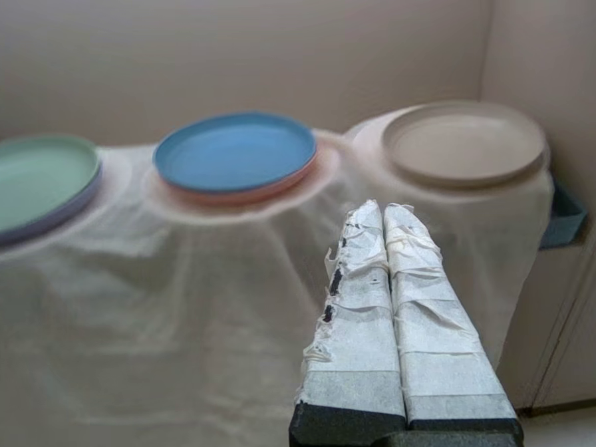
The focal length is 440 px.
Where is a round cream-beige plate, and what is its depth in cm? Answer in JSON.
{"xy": [465, 144], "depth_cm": 55.9}
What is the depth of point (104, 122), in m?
0.67
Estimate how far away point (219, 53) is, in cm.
64.7
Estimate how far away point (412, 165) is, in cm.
52.5
